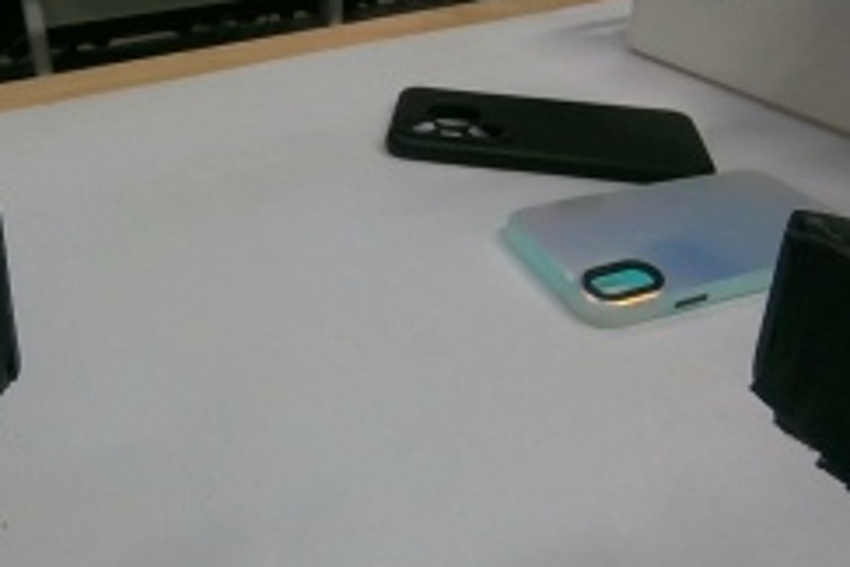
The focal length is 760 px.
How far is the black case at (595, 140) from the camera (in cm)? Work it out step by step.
True size ≈ 16.0 cm
Edges: (395, 121), (705, 151)
Apparent size = √((705 − 395)² + (151 − 121)²) = 311 px
Depth = focal length × true size ÷ apparent size = 760 × 16.0 ÷ 311 = 39.1 cm
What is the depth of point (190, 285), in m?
0.306
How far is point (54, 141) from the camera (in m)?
0.411
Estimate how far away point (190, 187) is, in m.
0.371
